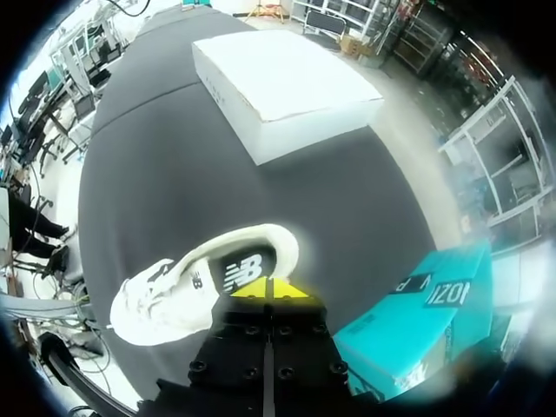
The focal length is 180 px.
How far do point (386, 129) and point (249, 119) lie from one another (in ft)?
6.213

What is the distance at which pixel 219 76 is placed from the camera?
9.75 inches

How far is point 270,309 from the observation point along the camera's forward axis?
7.9cm

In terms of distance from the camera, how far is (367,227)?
0.929ft

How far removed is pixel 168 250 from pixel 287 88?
30.2 centimetres

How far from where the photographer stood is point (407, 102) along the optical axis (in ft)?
6.008

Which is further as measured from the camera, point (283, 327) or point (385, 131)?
point (385, 131)

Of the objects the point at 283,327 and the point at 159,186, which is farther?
the point at 159,186

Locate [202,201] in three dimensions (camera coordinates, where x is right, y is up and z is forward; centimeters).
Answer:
(-10.6, 1.5, 26.7)

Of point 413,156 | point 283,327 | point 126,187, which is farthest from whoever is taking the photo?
point 413,156

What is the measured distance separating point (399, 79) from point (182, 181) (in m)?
3.955

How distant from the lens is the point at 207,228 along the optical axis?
0.839 feet

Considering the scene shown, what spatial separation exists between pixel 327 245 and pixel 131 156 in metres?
0.401

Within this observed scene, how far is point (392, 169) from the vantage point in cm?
33.1

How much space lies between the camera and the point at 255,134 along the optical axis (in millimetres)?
238

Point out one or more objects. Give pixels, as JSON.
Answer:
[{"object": "shoe", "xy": [175, 300]}]

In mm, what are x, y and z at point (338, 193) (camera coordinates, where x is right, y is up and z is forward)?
(112, 30, 296)

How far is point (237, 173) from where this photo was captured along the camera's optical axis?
0.287m
